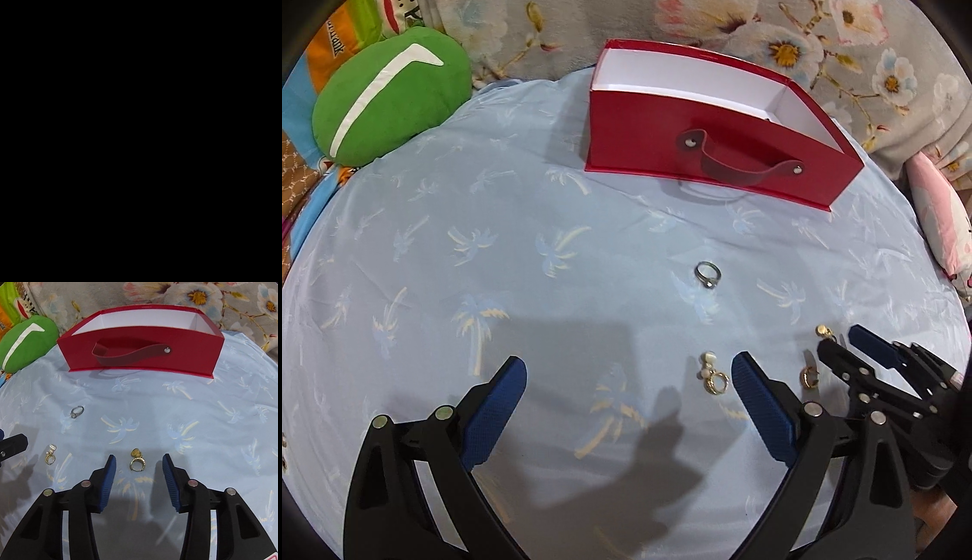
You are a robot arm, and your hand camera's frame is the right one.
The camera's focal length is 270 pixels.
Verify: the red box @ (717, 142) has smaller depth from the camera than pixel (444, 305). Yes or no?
no

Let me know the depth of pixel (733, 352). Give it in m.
roughly 0.160 meters

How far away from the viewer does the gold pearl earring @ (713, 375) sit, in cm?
roughly 15.0 centimeters

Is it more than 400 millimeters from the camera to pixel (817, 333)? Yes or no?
no

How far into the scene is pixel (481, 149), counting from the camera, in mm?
roughly 270 millimeters

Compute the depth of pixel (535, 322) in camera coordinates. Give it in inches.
roughly 6.3 inches

